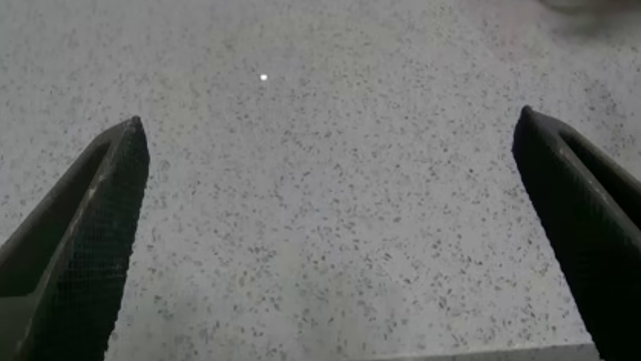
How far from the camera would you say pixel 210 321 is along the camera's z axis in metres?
0.27

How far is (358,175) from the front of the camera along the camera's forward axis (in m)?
0.34

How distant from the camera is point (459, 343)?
10.52 inches

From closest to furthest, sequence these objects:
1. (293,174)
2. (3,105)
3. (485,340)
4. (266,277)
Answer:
1. (485,340)
2. (266,277)
3. (293,174)
4. (3,105)

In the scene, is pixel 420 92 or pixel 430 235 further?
pixel 420 92

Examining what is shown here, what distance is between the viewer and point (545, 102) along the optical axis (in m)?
0.39

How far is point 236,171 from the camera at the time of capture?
342 mm

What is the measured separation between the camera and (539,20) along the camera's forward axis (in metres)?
0.46

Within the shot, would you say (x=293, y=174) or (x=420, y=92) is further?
(x=420, y=92)

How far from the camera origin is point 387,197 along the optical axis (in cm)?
32.8

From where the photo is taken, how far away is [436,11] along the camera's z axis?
47.4cm

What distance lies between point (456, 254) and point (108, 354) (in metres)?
0.20

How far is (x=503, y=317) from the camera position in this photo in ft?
0.91

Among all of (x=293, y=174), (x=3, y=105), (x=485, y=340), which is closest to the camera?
(x=485, y=340)

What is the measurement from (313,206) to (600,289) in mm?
237

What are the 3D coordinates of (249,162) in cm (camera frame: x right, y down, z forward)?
(-5.1, -1.3, 34.8)

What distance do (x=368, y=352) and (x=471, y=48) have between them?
287 millimetres

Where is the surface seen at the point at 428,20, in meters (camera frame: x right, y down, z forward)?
(0.101, -0.150, 0.462)

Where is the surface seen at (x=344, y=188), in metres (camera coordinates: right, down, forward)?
(0.015, 0.005, 0.334)

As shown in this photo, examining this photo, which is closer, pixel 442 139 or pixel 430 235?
pixel 430 235

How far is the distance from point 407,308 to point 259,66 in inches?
9.40

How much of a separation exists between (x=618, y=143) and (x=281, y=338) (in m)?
0.27

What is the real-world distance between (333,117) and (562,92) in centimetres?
18.2
